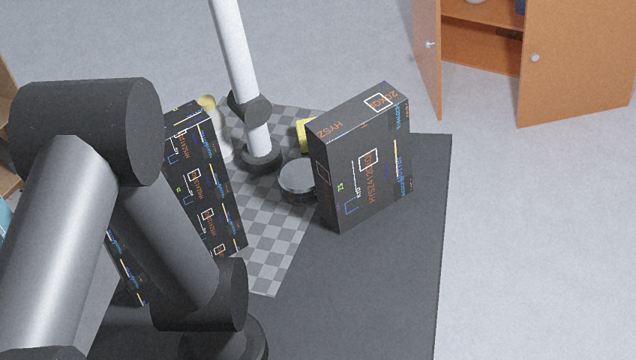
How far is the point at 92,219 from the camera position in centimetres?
64.1

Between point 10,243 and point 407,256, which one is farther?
point 407,256

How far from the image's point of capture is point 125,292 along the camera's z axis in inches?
49.55

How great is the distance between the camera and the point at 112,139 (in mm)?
661

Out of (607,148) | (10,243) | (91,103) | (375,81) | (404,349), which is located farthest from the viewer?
(375,81)

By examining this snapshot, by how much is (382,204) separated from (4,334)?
0.816m

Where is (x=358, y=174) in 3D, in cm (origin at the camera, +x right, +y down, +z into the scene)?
(6.3, -0.9, 122.0)

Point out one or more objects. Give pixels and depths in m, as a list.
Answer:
- can [298, 181]: 1.333 m

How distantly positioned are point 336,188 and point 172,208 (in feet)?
1.411

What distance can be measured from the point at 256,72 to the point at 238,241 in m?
1.911

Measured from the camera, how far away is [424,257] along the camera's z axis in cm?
123.2

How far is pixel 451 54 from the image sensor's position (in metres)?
3.012

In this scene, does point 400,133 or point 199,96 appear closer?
point 400,133

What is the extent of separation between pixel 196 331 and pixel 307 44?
2.288 metres

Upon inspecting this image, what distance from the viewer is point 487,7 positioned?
283.7 centimetres

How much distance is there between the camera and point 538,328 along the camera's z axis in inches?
84.65

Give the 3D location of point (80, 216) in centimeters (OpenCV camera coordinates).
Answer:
(-19.3, 3.0, 63.2)

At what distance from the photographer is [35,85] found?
0.701 m
